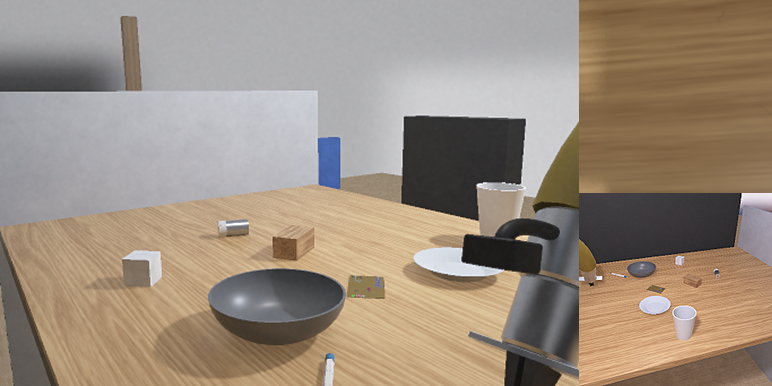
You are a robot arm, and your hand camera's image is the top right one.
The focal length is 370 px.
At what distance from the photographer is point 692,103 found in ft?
0.493

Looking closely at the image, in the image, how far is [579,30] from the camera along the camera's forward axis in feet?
0.533

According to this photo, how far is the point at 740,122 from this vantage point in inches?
5.79

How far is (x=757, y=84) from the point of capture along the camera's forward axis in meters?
0.151

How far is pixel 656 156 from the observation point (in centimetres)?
14.5
